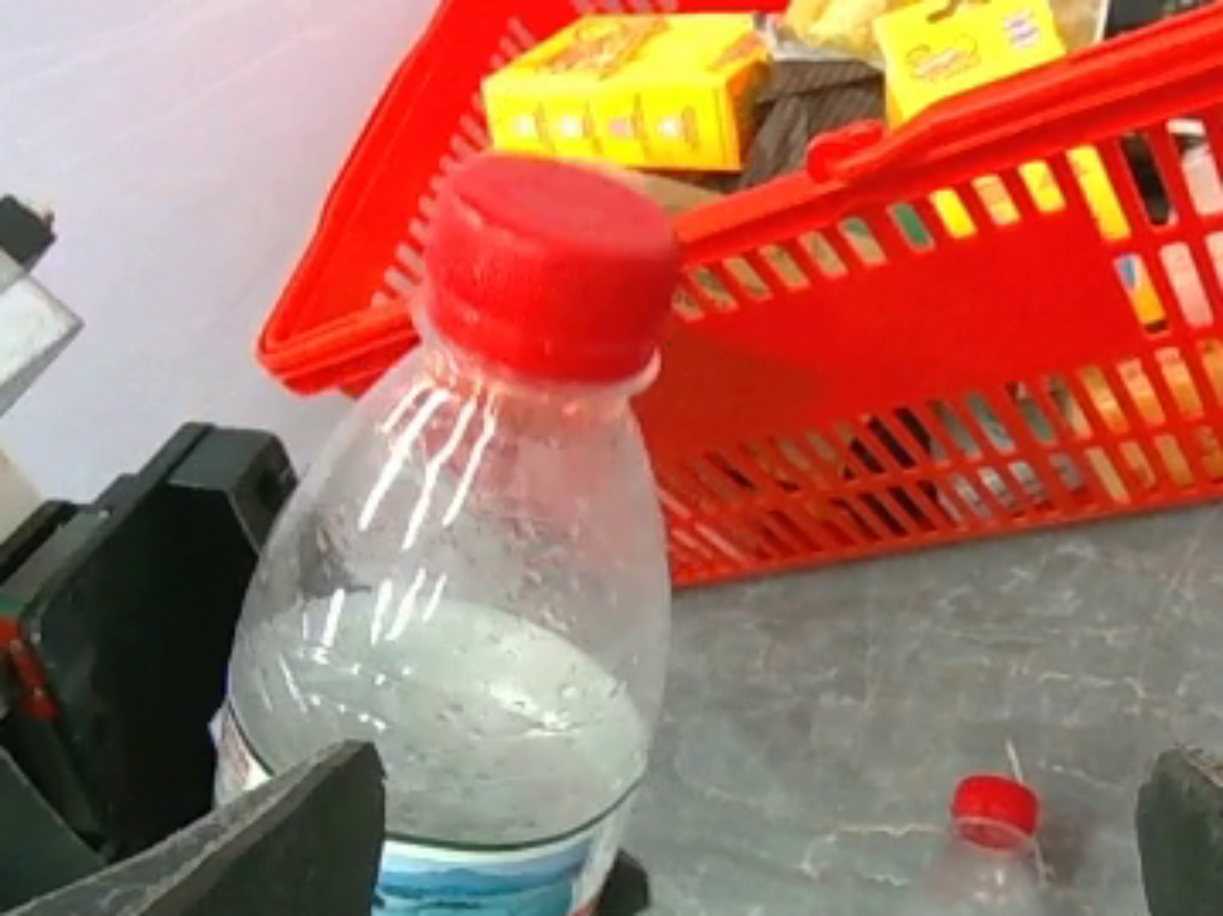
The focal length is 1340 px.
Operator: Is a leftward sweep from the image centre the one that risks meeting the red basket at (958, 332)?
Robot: no
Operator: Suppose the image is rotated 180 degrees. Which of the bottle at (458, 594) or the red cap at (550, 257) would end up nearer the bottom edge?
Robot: the red cap
